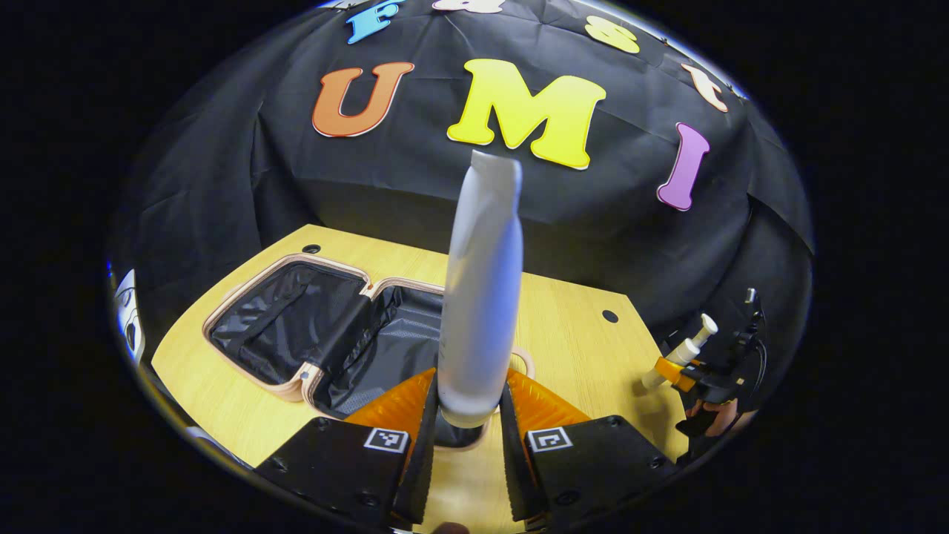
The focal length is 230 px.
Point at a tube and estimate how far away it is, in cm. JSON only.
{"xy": [480, 289], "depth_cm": 8.3}
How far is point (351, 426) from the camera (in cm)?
6.0
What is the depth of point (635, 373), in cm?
38.3
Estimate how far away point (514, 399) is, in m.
0.100
